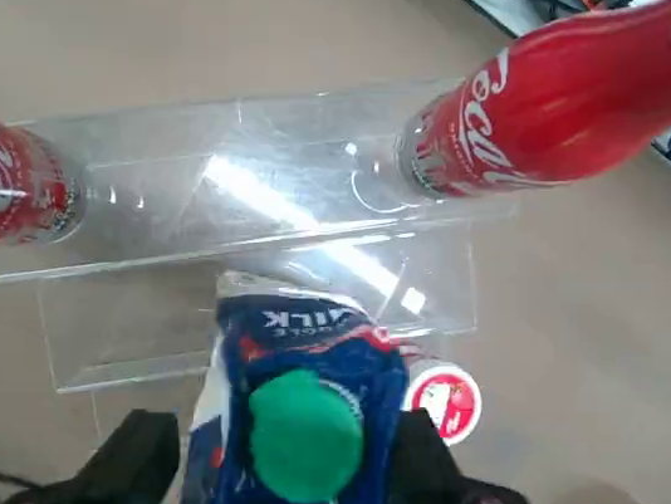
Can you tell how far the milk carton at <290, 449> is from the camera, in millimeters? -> 117 millimeters
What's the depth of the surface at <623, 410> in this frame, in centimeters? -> 47.6 centimeters
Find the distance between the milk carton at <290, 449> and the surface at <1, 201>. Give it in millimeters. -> 121 millimeters
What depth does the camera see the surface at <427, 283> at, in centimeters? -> 43.4 centimeters
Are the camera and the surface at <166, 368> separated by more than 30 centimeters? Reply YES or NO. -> YES
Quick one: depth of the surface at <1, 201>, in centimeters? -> 15.1 centimeters
